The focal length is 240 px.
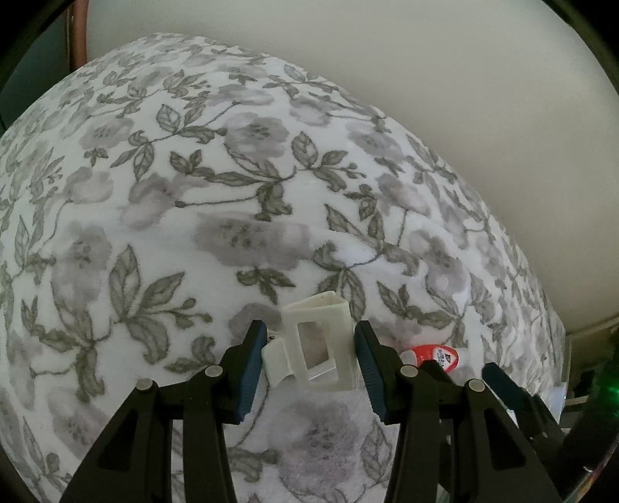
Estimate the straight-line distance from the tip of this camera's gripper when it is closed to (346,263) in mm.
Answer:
60

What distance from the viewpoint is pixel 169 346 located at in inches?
4.65

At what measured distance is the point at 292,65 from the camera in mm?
274

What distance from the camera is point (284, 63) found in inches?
10.67

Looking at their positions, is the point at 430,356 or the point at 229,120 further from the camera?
the point at 229,120

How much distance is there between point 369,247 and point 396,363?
3.96 inches

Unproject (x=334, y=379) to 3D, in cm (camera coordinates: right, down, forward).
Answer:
(1.4, 6.1, 11.9)

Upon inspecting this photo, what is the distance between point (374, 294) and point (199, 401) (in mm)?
141

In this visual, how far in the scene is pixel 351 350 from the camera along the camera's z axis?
11.3 centimetres

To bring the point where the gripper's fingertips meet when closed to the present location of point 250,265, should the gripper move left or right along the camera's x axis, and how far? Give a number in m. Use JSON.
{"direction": "left", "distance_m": 0.037}

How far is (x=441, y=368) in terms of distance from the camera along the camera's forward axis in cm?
11.9

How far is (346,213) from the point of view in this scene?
0.627 feet

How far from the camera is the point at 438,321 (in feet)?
0.602

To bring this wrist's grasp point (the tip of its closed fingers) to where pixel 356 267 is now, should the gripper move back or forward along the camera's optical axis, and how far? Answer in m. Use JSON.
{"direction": "forward", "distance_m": 0.045}

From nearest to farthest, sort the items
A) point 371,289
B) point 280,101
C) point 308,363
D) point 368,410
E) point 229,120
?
1. point 308,363
2. point 368,410
3. point 371,289
4. point 229,120
5. point 280,101

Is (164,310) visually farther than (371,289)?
No

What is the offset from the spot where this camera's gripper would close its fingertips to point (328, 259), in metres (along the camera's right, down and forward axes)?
(0.014, -0.039, 0.035)

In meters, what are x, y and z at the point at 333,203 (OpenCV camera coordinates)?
(0.021, -0.052, 0.190)

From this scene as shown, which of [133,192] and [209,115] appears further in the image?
[209,115]

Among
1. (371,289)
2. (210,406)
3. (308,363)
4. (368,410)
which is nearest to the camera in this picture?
(210,406)

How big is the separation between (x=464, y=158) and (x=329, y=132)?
9.31 inches

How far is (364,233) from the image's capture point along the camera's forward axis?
0.190 m

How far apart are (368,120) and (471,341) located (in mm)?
285

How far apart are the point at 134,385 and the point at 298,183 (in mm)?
190

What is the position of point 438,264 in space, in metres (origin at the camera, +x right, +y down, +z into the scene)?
(0.119, -0.002, 0.194)

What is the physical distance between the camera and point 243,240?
146mm

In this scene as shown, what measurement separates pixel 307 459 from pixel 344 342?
0.296ft
